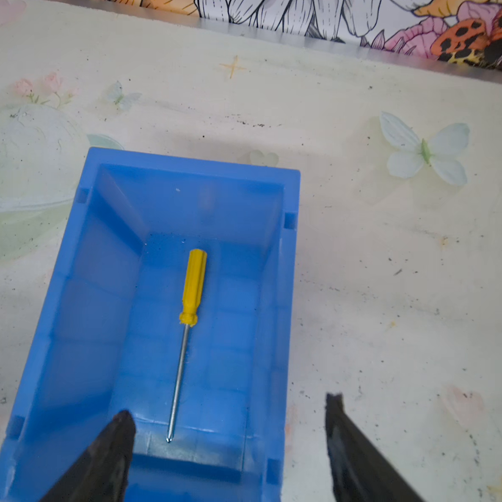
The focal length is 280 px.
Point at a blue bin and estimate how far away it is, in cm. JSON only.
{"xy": [95, 280], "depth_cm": 21.3}
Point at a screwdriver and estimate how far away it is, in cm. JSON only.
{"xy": [194, 284], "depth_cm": 27.2}
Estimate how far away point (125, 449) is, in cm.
8.5
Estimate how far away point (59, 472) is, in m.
0.19
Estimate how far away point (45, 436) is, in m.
0.17
